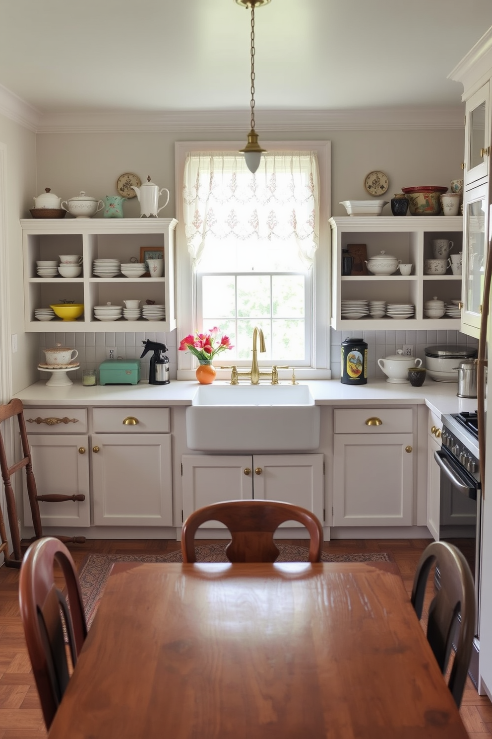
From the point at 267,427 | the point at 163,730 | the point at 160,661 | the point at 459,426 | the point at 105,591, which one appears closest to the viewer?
the point at 163,730

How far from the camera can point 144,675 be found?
143 centimetres

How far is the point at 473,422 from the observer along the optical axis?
315 centimetres

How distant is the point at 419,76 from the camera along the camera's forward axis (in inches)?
139

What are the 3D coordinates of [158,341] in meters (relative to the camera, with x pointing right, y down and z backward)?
(-0.55, -0.18, -4.53)

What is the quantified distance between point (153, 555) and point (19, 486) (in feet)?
2.81

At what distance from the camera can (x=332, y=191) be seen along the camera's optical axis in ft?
14.5

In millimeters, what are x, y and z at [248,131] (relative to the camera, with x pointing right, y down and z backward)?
(14, -1453, -4355)

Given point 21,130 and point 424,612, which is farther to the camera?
point 21,130

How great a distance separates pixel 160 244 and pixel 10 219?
3.02ft

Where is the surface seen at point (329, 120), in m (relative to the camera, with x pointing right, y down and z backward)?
(0.51, -1.51, -4.32)

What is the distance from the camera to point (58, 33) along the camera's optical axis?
2863 mm

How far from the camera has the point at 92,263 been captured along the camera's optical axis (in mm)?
4305

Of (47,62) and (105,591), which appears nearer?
(105,591)

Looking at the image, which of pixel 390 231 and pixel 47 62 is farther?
pixel 390 231

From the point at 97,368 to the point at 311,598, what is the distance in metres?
3.02

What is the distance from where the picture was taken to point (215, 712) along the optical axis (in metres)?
1.31

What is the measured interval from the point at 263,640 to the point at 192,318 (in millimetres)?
3115

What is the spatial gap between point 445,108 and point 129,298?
7.33 feet

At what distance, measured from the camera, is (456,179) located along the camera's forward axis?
4.36m

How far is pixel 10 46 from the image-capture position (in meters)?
3.02

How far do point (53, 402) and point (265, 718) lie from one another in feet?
9.48

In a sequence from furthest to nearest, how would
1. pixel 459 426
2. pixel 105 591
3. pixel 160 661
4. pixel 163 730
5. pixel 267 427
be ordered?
1. pixel 267 427
2. pixel 459 426
3. pixel 105 591
4. pixel 160 661
5. pixel 163 730
